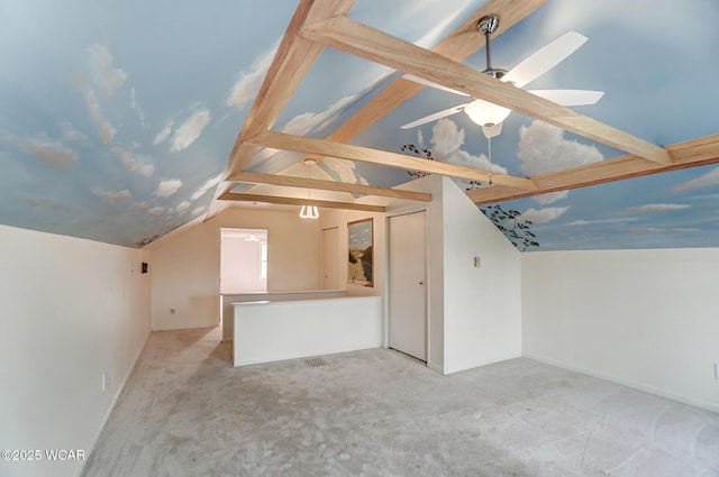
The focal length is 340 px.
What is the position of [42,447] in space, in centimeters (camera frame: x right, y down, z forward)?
(-147, 97, 157)

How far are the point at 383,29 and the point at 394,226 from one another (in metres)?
3.33

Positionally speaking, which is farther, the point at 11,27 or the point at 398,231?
the point at 398,231

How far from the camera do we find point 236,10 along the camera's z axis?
3.24 ft

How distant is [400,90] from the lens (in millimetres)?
3027

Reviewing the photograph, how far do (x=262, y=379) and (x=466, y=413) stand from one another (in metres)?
2.13

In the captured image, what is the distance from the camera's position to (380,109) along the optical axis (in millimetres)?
3412

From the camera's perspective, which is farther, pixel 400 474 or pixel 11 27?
pixel 400 474

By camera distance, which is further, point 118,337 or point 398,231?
point 398,231

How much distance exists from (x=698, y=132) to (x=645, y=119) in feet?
1.15

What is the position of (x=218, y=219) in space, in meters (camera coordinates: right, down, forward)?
(-2.86, -0.39, 6.87)

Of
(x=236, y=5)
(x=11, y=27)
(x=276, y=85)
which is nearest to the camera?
(x=11, y=27)

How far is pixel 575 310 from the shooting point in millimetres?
4141

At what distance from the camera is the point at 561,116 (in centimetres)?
197

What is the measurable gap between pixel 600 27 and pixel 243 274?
10857 mm

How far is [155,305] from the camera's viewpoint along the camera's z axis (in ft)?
20.3

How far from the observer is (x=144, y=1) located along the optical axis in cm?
75

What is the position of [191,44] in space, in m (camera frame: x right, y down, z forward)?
(-0.50, -0.58, 1.01)

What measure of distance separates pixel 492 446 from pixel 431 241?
7.53 ft

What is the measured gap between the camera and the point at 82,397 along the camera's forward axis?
2.16 meters

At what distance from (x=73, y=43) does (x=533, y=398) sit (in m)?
3.92

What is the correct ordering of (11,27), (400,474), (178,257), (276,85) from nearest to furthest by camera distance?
(11,27) → (276,85) → (400,474) → (178,257)

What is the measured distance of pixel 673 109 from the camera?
2.20 metres
